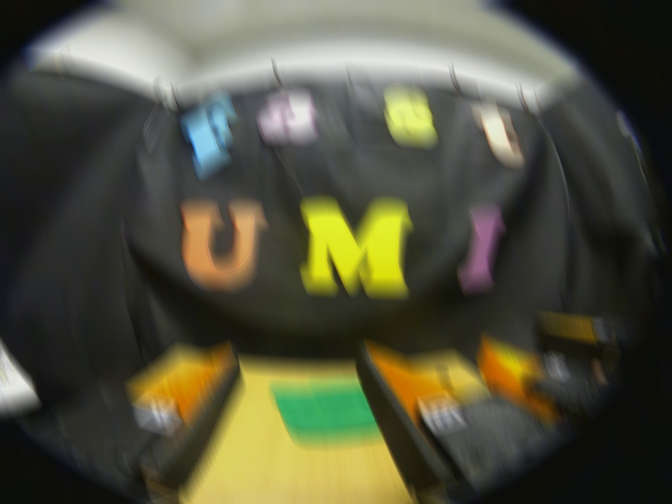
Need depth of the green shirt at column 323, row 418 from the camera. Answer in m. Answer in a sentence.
The depth is 0.405 m.
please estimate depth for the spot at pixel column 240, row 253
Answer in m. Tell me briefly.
Estimated at 0.678 m.
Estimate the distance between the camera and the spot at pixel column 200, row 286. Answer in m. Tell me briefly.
Roughly 0.650 m from the viewpoint.
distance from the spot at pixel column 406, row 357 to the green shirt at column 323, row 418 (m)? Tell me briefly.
About 0.447 m, straight-line.
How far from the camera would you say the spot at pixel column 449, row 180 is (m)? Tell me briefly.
Maybe 0.673 m.
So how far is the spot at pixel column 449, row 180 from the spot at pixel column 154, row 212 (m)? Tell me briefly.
Around 1.067 m, point to point.
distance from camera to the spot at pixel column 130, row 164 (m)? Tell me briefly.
Looks like 0.542 m.
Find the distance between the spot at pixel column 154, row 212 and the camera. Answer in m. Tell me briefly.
0.612 m from the camera.
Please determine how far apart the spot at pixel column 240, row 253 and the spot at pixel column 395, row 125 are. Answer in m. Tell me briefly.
Just about 0.722 m.
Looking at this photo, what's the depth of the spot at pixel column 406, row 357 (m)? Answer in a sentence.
Its depth is about 0.743 m.
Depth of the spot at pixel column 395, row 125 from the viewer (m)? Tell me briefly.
Depth: 0.637 m.
